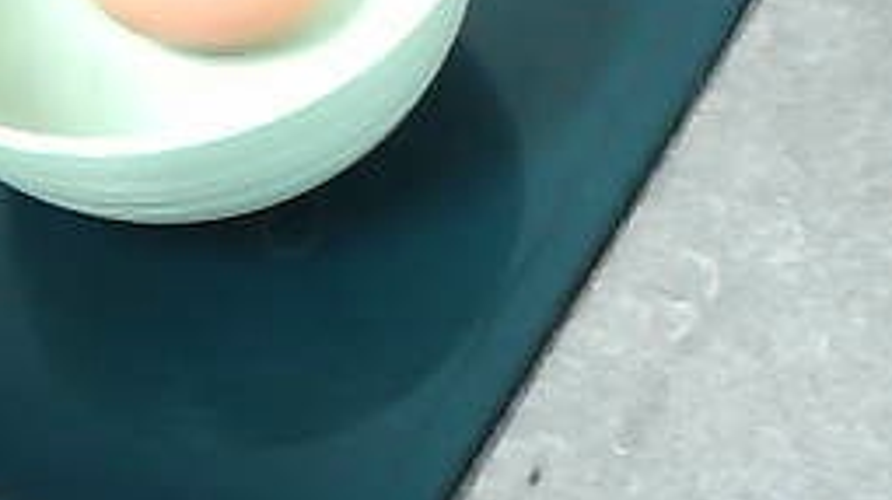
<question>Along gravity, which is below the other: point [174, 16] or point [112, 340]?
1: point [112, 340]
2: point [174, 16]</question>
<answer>1</answer>
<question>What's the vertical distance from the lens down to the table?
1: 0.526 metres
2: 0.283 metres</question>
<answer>2</answer>
